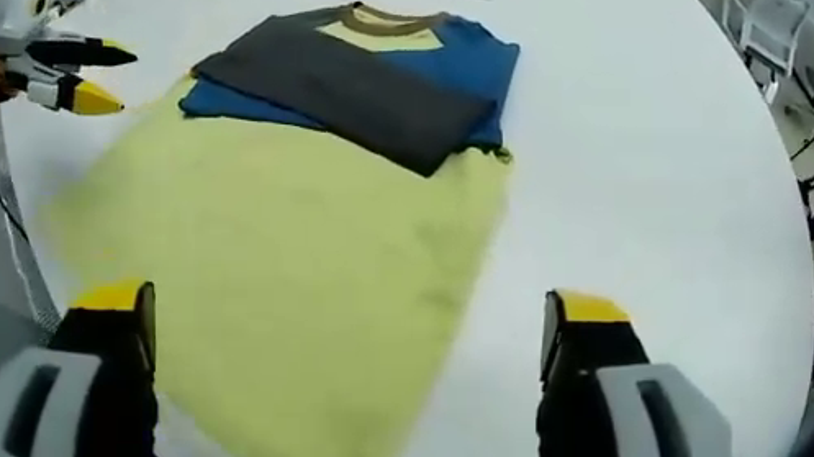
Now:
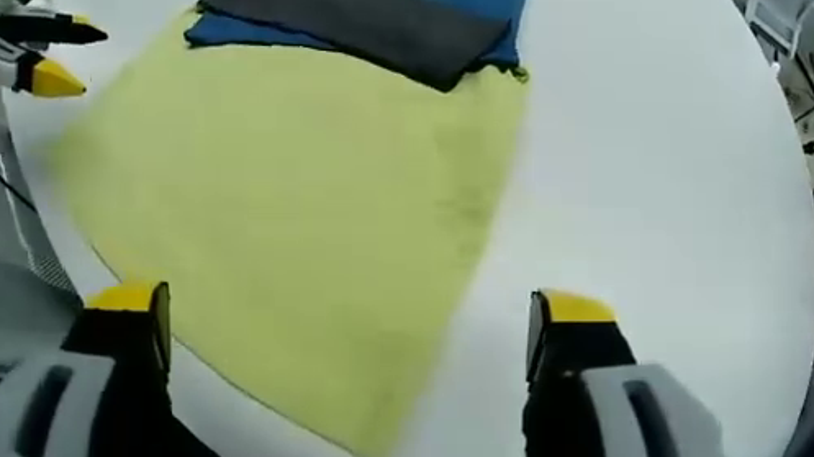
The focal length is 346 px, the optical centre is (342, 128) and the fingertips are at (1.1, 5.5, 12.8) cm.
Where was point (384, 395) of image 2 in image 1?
out of view
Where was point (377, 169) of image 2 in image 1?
[358, 258]
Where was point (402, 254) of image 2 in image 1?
[380, 342]
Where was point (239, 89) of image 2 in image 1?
[230, 167]
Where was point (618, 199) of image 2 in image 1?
[599, 278]
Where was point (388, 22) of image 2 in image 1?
[375, 100]
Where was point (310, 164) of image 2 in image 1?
[294, 250]
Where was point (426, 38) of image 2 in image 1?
[411, 119]
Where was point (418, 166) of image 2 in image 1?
[398, 255]
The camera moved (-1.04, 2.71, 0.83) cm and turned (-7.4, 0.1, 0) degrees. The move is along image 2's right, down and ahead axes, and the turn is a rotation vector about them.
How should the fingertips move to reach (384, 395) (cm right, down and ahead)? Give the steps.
In image 1: out of view, so can't triangulate
Estimated depth ≈ 11.1 cm
Right of the camera ≈ 1.7 cm
Down from the camera ≈ 11.0 cm
From the fingertips = (right, down, depth) − fingertips = (1.7, 11.0, 11.1) − (1.1, 5.5, 12.8) = (0.6, 5.5, -1.7) cm
Between the fingers? no
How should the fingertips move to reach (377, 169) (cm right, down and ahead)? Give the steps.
In image 1: (358, 258)
Lens distortion: too large to triangulate
Estimated depth ≈ 18.7 cm
Right of the camera = (x − centre x) × depth ÷ focal length = (377 − 342) × 18.7 ÷ 346 = 1.9 cm
Down from the camera = (y − centre y) × depth ÷ focal length = (169 − 128) × 18.7 ÷ 346 = 2.2 cm
From the fingertips = (right, down, depth) − fingertips = (1.9, 2.2, 18.7) − (1.1, 5.5, 12.8) = (0.8, -3.3, 5.9) cm
Between the fingers? no
